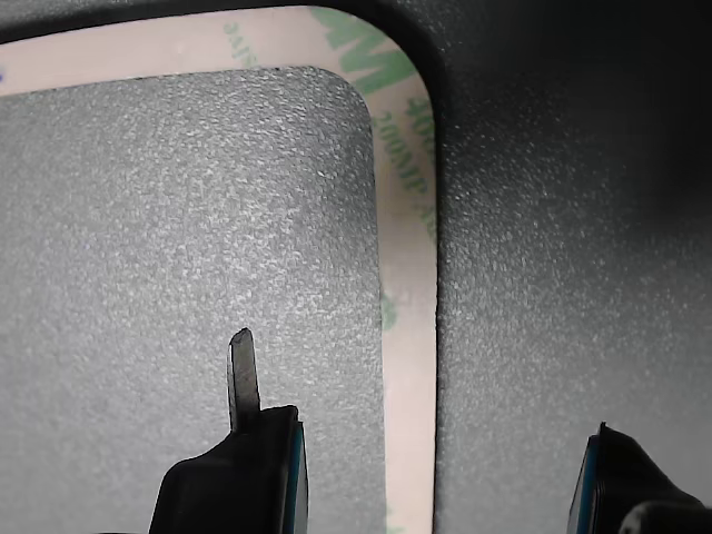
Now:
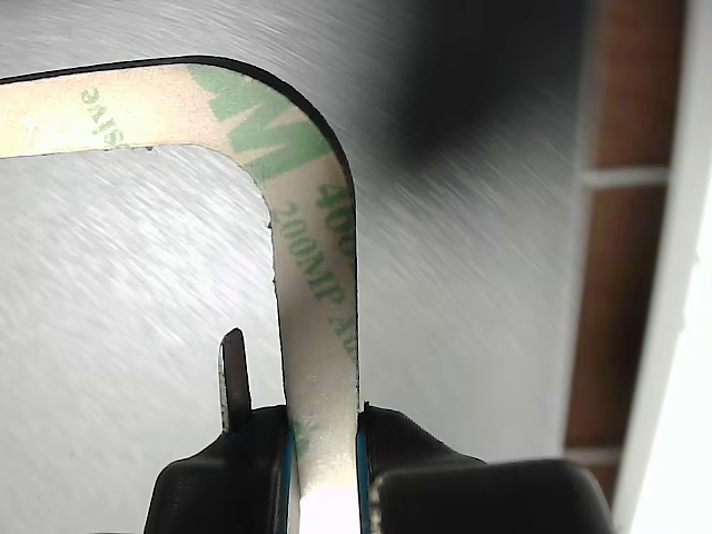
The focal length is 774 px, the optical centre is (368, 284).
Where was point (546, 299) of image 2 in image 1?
out of view
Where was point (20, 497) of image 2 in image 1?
out of view
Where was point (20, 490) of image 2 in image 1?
out of view
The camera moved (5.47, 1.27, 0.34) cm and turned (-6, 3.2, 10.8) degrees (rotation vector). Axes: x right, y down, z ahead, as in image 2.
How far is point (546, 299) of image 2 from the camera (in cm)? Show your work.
Match in image 1: out of view, so can't triangulate
Depth by eye ≈ 18.9 cm
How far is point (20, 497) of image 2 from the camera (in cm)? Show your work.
Match in image 1: out of view, so can't triangulate
Depth by eye ≈ 22.3 cm
